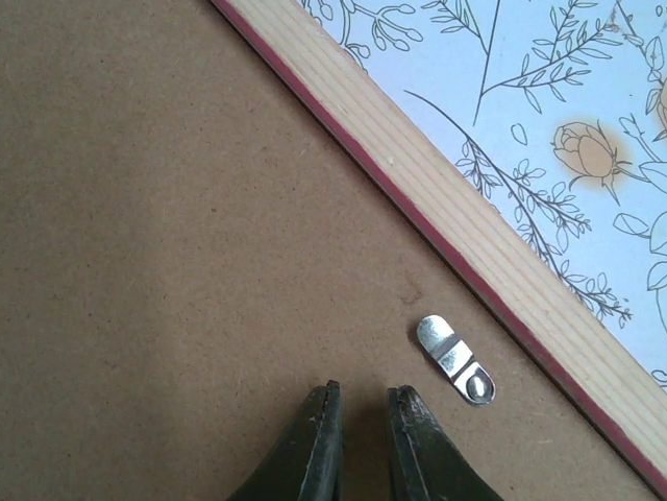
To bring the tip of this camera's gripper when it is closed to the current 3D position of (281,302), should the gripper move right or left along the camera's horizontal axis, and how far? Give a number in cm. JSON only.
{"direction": "left", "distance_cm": 1.8}

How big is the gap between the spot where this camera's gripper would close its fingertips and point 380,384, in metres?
0.009

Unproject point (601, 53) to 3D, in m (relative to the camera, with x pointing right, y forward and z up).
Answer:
(0.083, 0.134, 0.061)

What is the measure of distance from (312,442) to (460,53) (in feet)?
0.382

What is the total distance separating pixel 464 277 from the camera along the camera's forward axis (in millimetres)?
104

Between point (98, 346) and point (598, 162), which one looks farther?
point (598, 162)

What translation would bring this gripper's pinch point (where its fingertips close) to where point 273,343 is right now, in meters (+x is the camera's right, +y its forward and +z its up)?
(-0.020, 0.008, 0.013)

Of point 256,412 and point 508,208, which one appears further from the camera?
point 508,208

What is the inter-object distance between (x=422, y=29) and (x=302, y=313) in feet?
0.304

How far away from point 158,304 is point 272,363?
2.9 cm

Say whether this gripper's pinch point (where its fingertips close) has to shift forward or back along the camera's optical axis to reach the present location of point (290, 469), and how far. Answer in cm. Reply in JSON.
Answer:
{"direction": "back", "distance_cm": 3.5}

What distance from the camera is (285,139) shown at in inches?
4.46

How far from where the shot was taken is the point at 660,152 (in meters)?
0.127

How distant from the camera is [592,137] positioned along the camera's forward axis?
0.420 ft

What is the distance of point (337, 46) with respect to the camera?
0.112 m

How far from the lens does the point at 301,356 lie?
0.103 meters

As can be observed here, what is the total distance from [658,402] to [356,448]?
6.8 cm

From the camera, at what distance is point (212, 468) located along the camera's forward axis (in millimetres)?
98

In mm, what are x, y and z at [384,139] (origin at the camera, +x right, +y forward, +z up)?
(12, 107, 26)

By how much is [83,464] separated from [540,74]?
155 millimetres

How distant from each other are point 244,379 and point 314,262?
0.030 meters

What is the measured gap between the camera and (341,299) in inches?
4.13

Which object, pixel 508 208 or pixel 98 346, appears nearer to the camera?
pixel 98 346

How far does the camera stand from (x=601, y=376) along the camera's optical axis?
9.6 centimetres

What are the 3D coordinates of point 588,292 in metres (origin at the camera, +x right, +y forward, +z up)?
(0.069, 0.118, -0.011)
